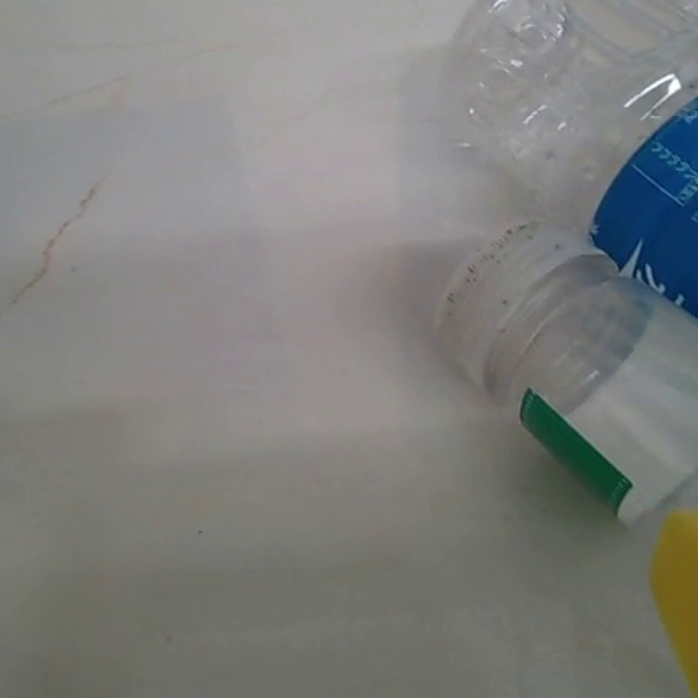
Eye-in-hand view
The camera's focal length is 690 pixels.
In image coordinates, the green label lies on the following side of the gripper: right.
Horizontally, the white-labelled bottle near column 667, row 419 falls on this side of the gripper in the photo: right
